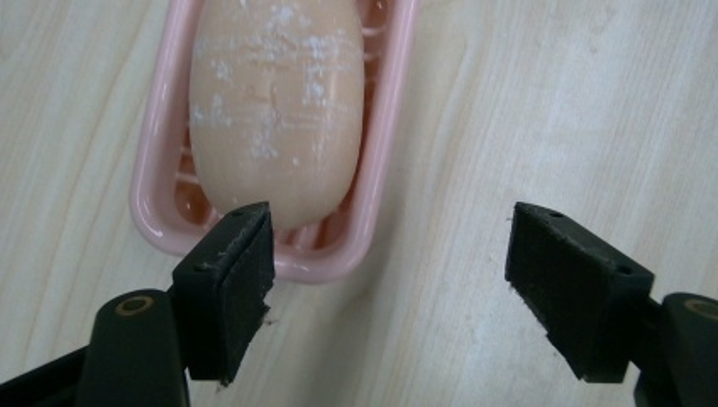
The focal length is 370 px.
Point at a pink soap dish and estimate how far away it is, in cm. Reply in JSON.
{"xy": [320, 250], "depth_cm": 12.5}
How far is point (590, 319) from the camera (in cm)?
6.9
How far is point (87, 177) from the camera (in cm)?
15.8
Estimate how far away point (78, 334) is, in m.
0.158
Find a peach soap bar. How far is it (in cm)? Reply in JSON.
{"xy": [278, 51], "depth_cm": 11.2}
